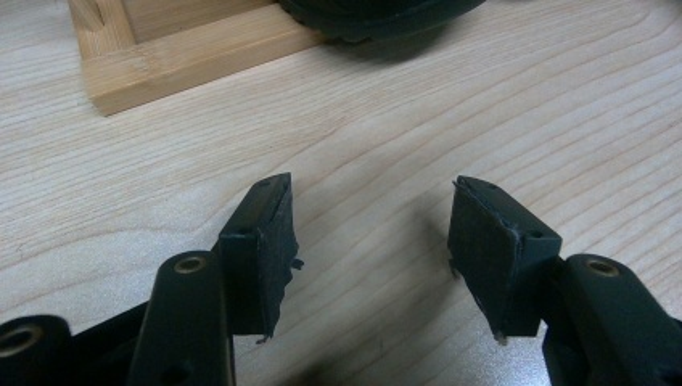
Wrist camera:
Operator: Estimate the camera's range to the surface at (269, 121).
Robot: Around 0.131 metres.
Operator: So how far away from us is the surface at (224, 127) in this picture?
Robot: I'd estimate 0.129 metres.
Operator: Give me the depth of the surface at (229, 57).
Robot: 0.135 metres from the camera.
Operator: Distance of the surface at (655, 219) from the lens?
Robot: 0.114 metres, roughly.
